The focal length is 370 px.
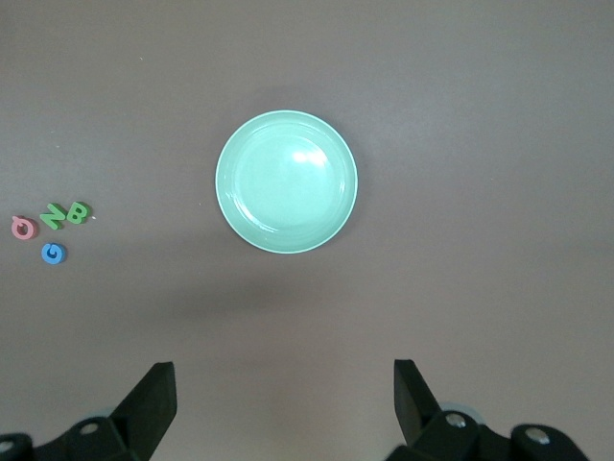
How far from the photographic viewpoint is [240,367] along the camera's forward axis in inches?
22.85

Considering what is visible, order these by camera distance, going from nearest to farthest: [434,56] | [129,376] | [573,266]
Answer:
[434,56] → [573,266] → [129,376]

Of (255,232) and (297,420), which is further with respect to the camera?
(297,420)

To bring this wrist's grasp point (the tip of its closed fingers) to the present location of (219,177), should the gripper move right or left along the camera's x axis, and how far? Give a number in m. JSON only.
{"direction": "left", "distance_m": 0.115}

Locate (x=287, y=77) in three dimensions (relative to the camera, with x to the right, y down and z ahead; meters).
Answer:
(-0.031, -0.217, 0.518)

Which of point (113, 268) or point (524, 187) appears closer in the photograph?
point (524, 187)

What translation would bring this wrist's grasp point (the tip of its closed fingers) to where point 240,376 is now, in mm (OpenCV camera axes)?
(-98, 168, 419)

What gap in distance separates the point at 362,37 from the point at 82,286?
55.5 cm

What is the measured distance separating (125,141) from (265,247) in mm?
256

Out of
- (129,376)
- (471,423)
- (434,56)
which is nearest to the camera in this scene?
(471,423)

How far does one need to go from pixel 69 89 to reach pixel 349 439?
679 millimetres

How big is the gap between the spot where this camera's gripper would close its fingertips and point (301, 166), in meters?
0.40

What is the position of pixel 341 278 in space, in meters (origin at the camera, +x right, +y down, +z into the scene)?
(0.047, 0.069, 0.556)

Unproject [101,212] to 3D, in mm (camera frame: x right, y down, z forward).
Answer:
(-312, -29, 553)

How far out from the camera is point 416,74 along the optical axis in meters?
0.51

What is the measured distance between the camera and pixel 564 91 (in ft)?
1.67

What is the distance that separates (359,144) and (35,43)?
48.0 cm

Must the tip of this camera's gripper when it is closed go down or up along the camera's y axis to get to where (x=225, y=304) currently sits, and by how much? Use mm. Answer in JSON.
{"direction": "down", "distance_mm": 51}

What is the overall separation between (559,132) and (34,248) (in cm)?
79.3

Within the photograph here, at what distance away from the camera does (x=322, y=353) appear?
0.57 m

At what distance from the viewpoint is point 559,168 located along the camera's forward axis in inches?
20.62

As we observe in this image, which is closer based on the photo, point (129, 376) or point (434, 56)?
point (434, 56)

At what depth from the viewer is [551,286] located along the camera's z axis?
548 mm

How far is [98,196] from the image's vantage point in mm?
550

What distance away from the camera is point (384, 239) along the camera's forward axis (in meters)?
0.55

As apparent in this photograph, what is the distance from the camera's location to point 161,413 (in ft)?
0.44

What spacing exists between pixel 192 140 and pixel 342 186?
0.745 feet
